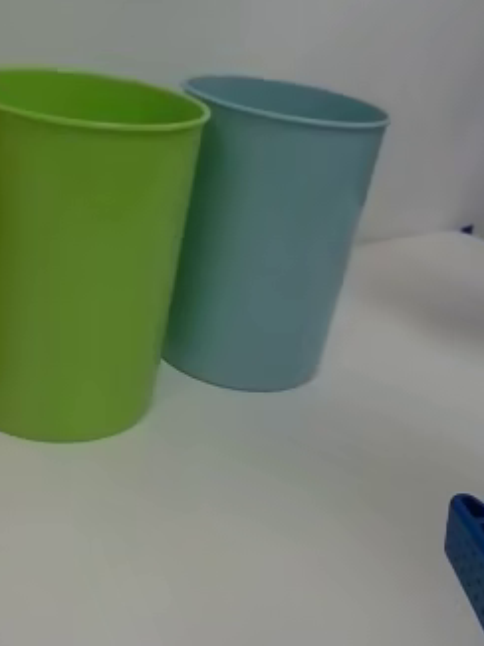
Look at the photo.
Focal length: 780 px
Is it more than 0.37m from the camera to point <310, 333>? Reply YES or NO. YES
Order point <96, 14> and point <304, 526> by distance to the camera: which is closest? point <304, 526>
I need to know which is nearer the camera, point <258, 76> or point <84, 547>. point <84, 547>
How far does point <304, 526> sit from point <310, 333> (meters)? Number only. 0.18
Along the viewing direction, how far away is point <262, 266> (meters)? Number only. 0.56
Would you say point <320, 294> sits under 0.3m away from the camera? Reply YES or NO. NO
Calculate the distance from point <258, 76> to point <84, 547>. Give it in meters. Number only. 0.44
